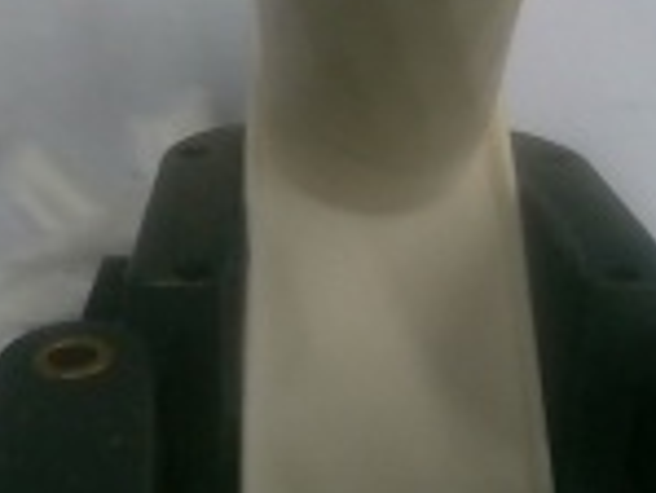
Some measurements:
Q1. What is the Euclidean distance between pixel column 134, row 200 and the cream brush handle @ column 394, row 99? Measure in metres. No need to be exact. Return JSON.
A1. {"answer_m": 0.08}

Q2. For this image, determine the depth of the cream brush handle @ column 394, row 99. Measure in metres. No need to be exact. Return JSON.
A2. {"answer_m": 0.09}

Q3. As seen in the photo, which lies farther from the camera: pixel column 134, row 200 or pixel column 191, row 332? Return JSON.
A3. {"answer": "pixel column 134, row 200"}

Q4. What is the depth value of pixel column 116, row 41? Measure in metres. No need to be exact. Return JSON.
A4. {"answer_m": 0.17}

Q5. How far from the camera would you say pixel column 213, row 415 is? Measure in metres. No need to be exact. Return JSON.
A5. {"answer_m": 0.08}

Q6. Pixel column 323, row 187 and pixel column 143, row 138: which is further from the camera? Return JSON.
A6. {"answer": "pixel column 143, row 138"}

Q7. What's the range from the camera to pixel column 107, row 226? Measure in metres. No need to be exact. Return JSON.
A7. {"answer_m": 0.16}

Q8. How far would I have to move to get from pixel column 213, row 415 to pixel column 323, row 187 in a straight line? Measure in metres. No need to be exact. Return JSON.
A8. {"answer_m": 0.03}

